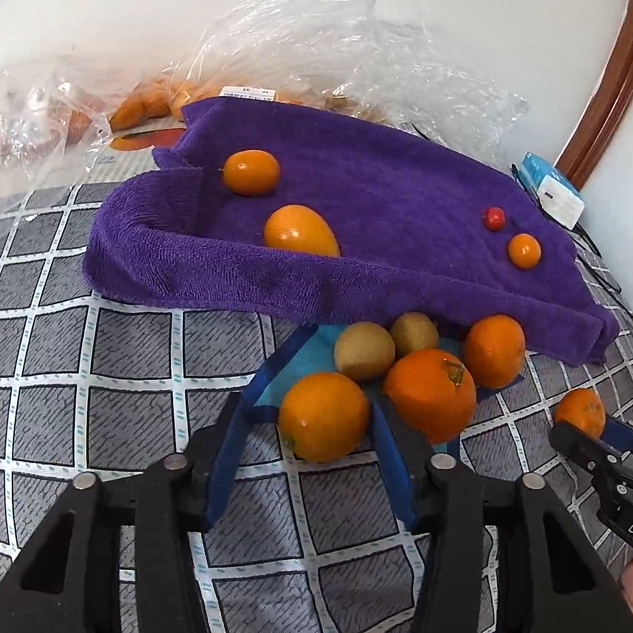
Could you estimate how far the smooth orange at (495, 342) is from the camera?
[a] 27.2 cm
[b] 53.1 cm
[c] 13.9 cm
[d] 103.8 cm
[c] 13.9 cm
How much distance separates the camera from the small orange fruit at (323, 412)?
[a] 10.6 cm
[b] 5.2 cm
[a] 10.6 cm
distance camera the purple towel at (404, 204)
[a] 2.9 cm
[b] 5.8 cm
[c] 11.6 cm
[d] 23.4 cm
[d] 23.4 cm
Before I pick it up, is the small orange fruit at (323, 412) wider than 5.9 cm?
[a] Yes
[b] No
[b] No
